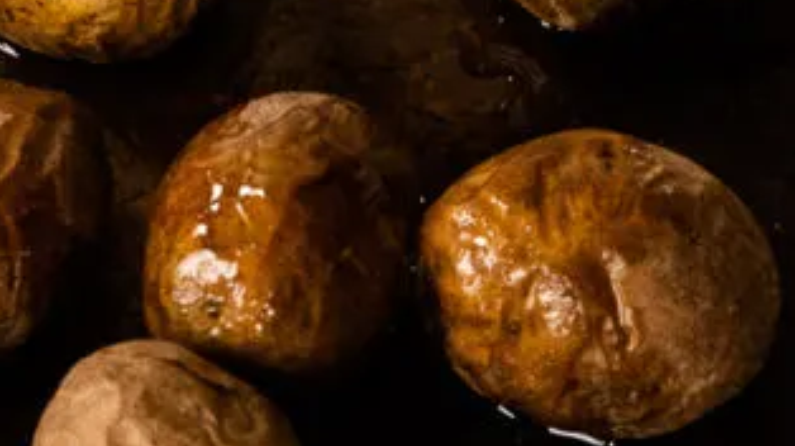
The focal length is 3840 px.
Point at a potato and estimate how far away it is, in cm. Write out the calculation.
Location: (598, 285)
Edge pixels: (421, 234), (773, 333)
Span in pixels = √((773 - 421)² + (333 - 234)²) = 366 px
Real span ≈ 5.0 cm
Distance from the camera = focal length × real span / span in pixels = 3840 × 5.0 / 366 = 52.5 cm
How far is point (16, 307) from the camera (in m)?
0.538
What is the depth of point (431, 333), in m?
0.539
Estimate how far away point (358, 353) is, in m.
0.534
